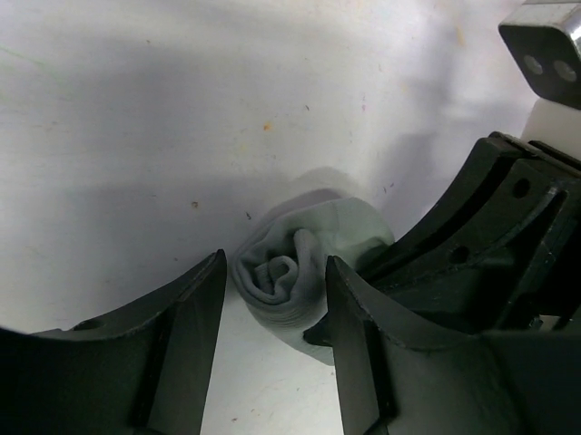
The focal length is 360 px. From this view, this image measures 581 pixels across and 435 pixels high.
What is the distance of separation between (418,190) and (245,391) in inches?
6.31

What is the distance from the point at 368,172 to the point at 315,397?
15.1 cm

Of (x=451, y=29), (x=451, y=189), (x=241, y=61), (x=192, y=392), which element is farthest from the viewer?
(x=451, y=29)

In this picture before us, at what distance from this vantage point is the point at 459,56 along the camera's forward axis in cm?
21.3

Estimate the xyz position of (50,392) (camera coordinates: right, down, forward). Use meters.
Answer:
(-0.032, 0.023, 0.047)

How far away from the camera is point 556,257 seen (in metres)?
0.130

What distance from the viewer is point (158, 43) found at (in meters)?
0.113

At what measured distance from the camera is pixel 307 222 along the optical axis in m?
0.163

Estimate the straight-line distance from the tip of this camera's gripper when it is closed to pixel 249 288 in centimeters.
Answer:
1.6

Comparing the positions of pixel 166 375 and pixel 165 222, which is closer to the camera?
pixel 166 375

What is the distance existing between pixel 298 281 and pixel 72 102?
0.102 meters

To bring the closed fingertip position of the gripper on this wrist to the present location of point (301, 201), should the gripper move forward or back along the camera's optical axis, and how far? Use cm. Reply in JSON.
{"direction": "forward", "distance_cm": 2.3}

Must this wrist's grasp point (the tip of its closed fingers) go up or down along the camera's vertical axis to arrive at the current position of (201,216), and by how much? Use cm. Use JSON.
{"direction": "up", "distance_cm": 1.9}

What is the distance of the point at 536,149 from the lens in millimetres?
149

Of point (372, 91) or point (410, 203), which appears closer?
point (372, 91)

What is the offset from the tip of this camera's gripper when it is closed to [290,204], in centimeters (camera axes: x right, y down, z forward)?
(0.7, -2.5, 1.9)

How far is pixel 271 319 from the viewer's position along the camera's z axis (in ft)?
0.508

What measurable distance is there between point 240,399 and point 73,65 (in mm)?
170

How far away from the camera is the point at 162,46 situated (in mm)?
114

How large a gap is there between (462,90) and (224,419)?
0.795ft

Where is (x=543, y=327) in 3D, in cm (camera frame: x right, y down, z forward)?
(9.8, 4.2, 13.6)

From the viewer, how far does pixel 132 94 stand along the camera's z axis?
113 mm

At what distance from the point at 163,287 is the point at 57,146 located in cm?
5.3

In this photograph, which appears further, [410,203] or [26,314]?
[410,203]

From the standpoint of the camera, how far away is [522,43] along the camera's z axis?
0.456 feet

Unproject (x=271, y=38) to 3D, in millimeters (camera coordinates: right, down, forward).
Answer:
(-7, -70, 136)

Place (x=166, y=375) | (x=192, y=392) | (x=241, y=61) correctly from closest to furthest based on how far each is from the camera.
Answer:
(x=166, y=375) < (x=192, y=392) < (x=241, y=61)
